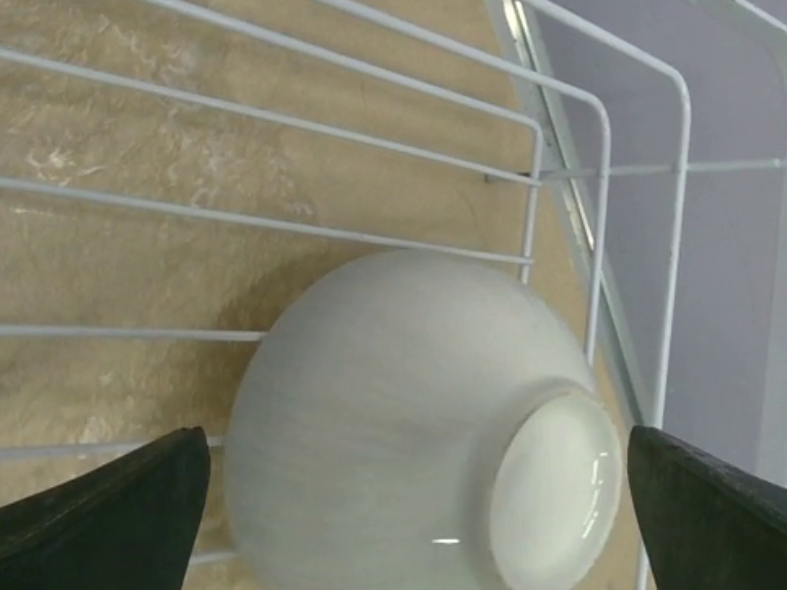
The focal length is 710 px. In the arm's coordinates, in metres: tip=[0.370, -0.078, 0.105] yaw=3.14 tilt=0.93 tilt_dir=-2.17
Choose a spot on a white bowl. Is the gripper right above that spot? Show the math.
White bowl: at (422, 449)
Where the gripper would land: (386, 427)
Gap right in the picture ≈ 0.006 m
Gap up in the picture ≈ -0.004 m
Picture right, in the arm's axes = (cos(yaw), sin(yaw)) = (cos(3.14), sin(3.14)) = (-1.000, 0.002)
Picture up, in the arm's axes = (-sin(yaw), cos(yaw)) = (-0.002, -1.000)
Move = gap right * picture right + gap up * picture up = 0.006 * (-1.000, 0.002) + (-0.004) * (-0.002, -1.000) = (-0.006, 0.004) m
Goal = tip + move = (0.370, -0.078) + (-0.006, 0.004) = (0.364, -0.074) m
Length of the move = sqrt((-0.006)^2 + 0.004^2) = 0.007 m
Lined up (within 0.02 m)? 0.007 < 0.02, so yes
